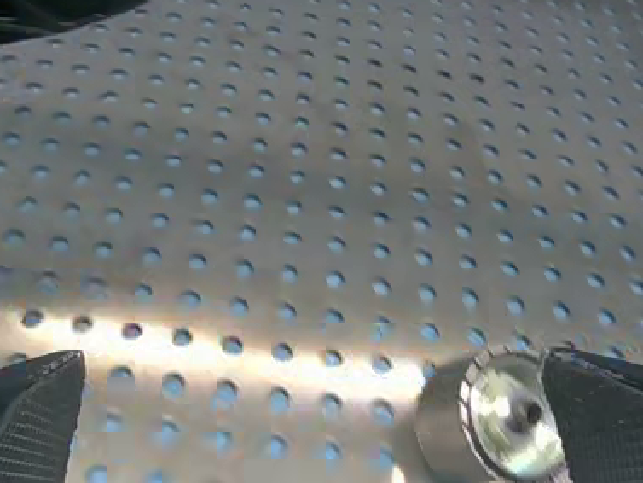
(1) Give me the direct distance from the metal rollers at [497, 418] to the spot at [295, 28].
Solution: 8.7 inches
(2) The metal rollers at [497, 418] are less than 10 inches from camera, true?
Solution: Yep
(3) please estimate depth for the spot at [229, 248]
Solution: 9.3 inches
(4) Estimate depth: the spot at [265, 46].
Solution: 12.6 inches
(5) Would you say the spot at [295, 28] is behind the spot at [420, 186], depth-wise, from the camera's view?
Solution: Yep
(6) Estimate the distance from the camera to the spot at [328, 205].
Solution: 10.3 inches
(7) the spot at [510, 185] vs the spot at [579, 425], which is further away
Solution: The spot at [510, 185]
